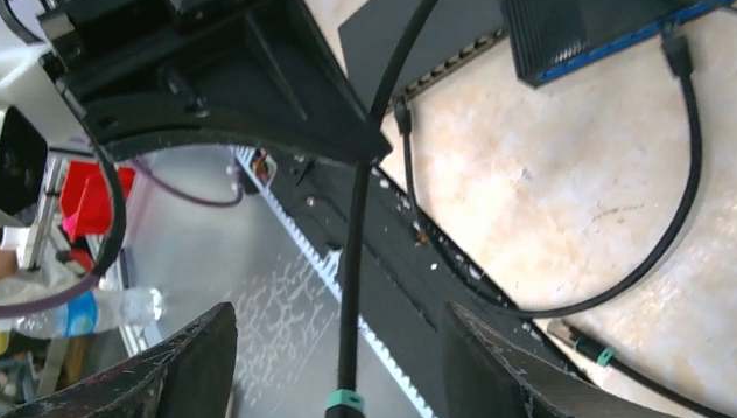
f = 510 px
(1) Estimate depth: the surface at (276,90). Give it in mm.
Solution: 212 mm or so.
(2) Looking at this photo, is the surface at (623,333) or the surface at (390,370) farther from where the picture was taken?
Solution: The surface at (390,370), I'd say.
(3) Checking: how far is the surface at (216,285) from my camera right now, in mm?
Solution: 676 mm.
